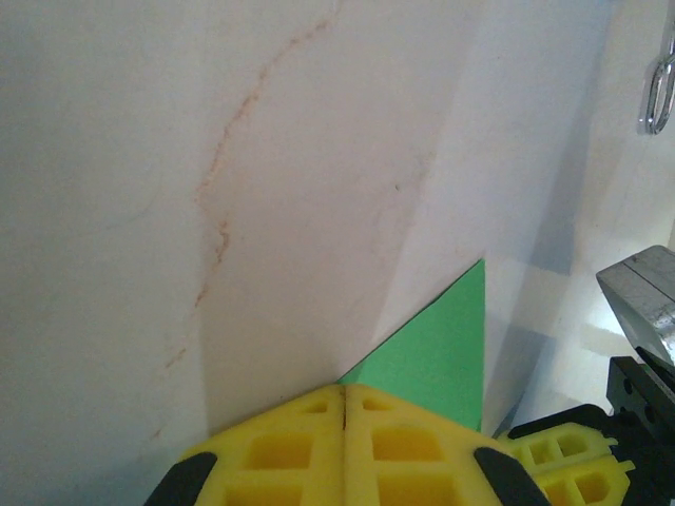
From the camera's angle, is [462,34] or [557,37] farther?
[557,37]

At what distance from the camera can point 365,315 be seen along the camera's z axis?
0.095 meters

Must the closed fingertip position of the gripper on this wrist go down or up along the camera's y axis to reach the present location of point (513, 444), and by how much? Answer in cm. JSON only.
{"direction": "down", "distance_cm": 4.6}

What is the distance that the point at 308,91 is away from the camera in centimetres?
6.9

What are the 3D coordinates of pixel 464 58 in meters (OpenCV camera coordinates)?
(0.031, -0.047, 0.099)

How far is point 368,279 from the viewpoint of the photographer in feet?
0.304

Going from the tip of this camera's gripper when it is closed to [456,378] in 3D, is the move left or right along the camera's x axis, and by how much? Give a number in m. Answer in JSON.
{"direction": "right", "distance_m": 0.038}

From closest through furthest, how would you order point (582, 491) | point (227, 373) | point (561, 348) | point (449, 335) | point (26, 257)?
point (26, 257) → point (227, 373) → point (449, 335) → point (582, 491) → point (561, 348)

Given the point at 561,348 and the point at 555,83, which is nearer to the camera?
the point at 555,83

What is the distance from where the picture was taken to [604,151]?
0.679 ft

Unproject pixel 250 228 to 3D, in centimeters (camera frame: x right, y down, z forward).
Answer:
(-1.4, -0.4, 6.7)

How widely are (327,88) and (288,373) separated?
54 mm

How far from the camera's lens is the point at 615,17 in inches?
6.71

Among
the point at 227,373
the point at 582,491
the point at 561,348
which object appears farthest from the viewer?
the point at 561,348

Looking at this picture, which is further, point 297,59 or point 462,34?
point 462,34

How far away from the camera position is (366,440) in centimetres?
6.7

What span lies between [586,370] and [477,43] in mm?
295

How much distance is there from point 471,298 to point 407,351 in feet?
0.111

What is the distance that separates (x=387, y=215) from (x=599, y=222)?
19.5cm

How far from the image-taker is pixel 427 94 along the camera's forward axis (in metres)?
0.092

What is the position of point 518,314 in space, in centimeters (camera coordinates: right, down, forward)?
(7.4, 2.6, 17.0)

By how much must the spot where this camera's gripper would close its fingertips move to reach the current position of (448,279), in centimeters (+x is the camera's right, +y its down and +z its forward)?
(3.0, -2.7, 2.6)

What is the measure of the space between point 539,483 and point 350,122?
15.0 cm

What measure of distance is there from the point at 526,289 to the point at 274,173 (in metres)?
0.137

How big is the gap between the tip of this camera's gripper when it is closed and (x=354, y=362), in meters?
0.010

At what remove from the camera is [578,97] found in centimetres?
16.2

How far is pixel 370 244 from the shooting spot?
0.296 ft
